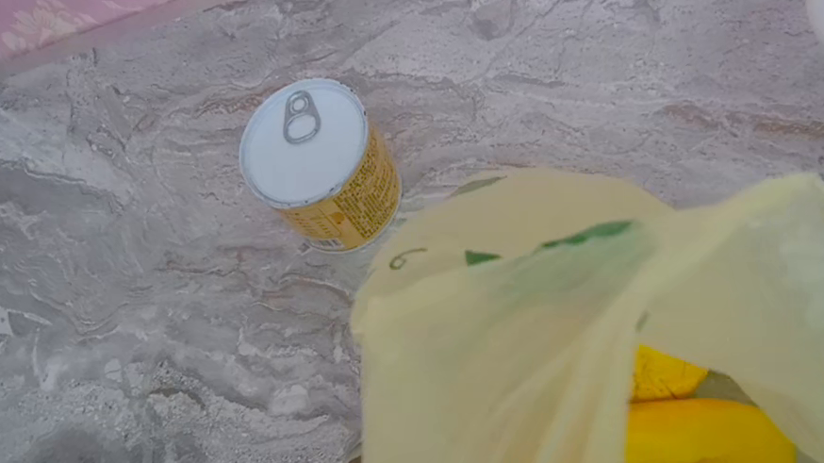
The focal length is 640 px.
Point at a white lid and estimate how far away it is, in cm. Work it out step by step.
Position in the image: (304, 140)
Endpoints: (240, 164), (367, 121)
Size in pixels = √((367 − 240)² + (164 − 121)²) = 134 px
Actual size ≈ 7.4 cm
Distance from the camera = focal length × actual size ÷ size in pixels = 640 × 7.4 ÷ 134 = 35.3 cm
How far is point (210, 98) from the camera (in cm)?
45.8
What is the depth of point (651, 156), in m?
0.36
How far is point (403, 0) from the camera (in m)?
0.45
